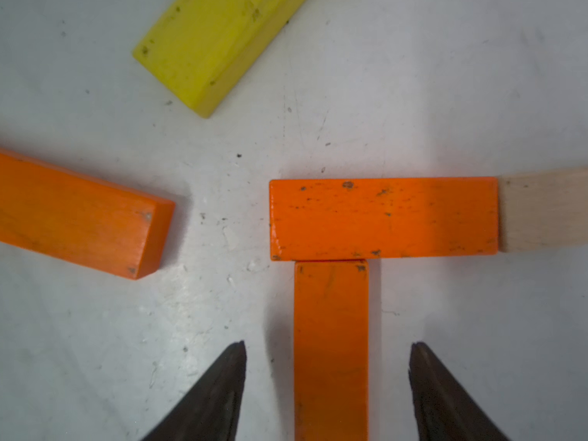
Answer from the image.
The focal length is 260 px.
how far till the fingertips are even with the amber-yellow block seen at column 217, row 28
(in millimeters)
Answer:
45 millimeters
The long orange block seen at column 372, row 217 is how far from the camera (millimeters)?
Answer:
97 millimeters
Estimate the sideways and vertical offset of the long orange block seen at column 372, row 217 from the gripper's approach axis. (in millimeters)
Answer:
16 millimeters to the right, then 42 millimeters up
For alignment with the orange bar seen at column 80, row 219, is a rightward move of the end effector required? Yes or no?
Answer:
no
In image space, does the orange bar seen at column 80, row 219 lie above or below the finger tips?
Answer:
above
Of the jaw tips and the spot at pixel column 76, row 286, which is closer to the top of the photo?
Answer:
the spot at pixel column 76, row 286
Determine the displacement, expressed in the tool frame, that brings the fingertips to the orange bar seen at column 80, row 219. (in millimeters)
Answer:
86 millimeters to the left, then 45 millimeters up, then 16 millimeters forward
